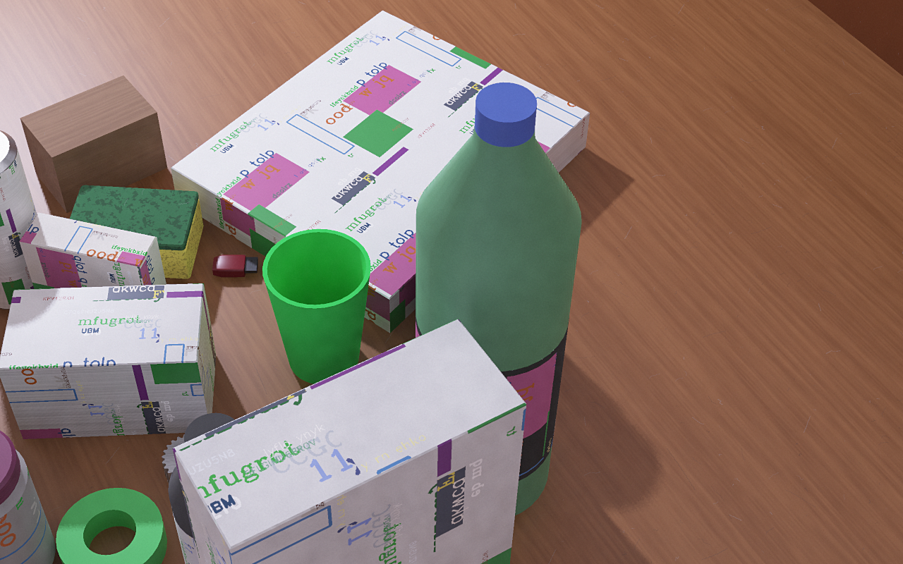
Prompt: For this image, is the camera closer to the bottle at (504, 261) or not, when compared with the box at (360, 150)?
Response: Yes.

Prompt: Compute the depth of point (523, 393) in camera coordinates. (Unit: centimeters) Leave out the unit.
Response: 75.9

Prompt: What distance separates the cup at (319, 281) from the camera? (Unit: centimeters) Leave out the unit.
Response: 92.2

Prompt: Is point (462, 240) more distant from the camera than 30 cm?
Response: Yes.

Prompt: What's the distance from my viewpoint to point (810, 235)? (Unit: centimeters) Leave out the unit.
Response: 103.1

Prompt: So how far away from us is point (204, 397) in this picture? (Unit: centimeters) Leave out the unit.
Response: 86.7

